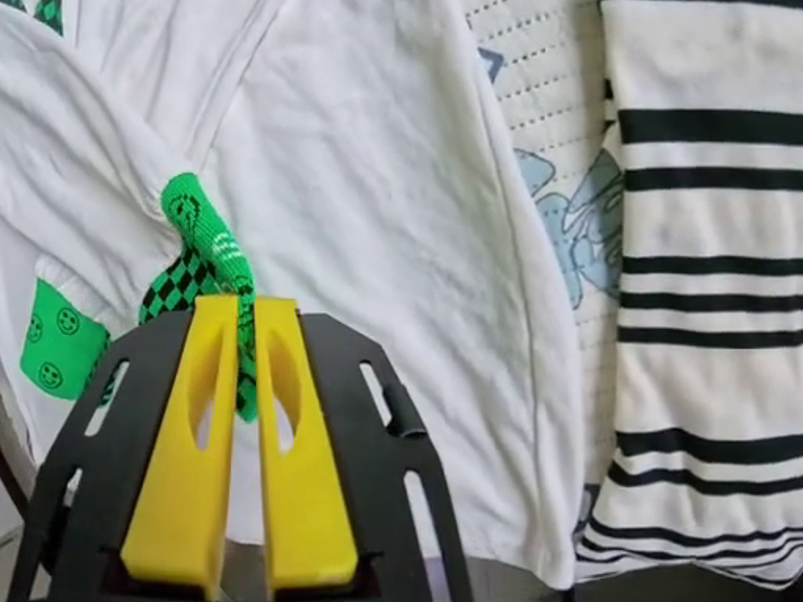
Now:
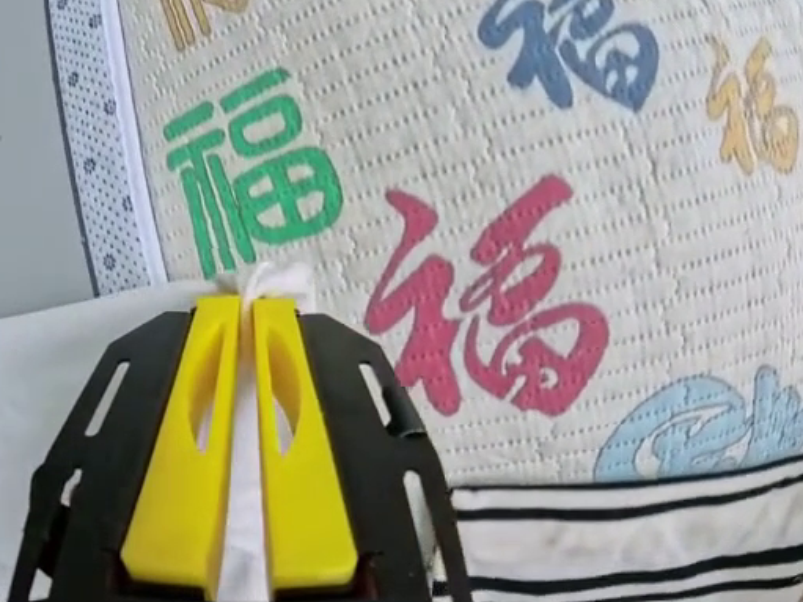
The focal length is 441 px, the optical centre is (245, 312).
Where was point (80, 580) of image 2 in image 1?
on the gripper
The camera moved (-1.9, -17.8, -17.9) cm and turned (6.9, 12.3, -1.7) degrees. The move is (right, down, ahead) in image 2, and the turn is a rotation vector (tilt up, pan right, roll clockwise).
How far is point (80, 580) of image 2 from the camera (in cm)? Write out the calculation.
Match in image 1: it moves with the camera, so can't triangulate
Depth by eye ≈ 5.7 cm
